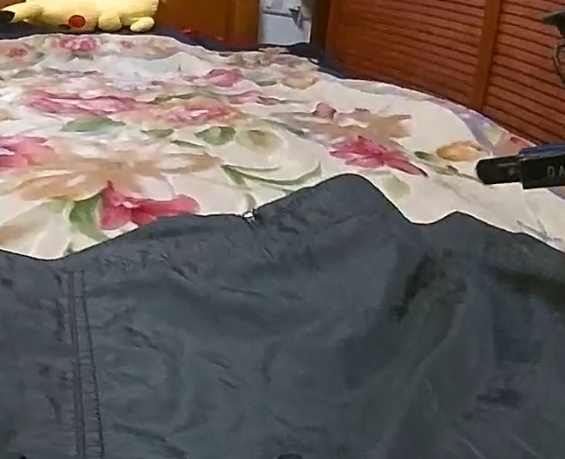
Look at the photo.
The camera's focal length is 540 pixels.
Report the depth value at point (394, 51).
[1] 143.2 centimetres
[2] 82.2 centimetres
[3] 47.1 centimetres
[4] 249.7 centimetres

1

How far is point (146, 51) from me, looking through this camera?
[1] 67.0 centimetres
[2] 138.0 centimetres

2

What's the length of the vector from point (394, 51) to point (239, 325)?
[1] 136.6 centimetres
[2] 350.4 centimetres
[3] 561.2 centimetres
[4] 218.8 centimetres

1

So how far away from us is point (361, 300) in this picture?
[1] 16.2 centimetres
[2] 39.4 centimetres
[3] 25.2 centimetres

3

is point (67, 455) closer than 35 centimetres to the camera
[1] Yes
[2] No

1

What's the distance from my viewpoint to point (332, 281)?
[1] 13.0 centimetres
[2] 55.2 centimetres
[3] 113.5 centimetres
[4] 26.8 centimetres

4

how far is point (67, 455) from point (361, 300) in real life
[1] 7.5 centimetres
[2] 15.4 centimetres
[3] 31.7 centimetres

2

Point (332, 281) to point (146, 51), how far?
[1] 128.4 centimetres
[2] 887.8 centimetres
[3] 244.6 centimetres
[4] 466.0 centimetres

1

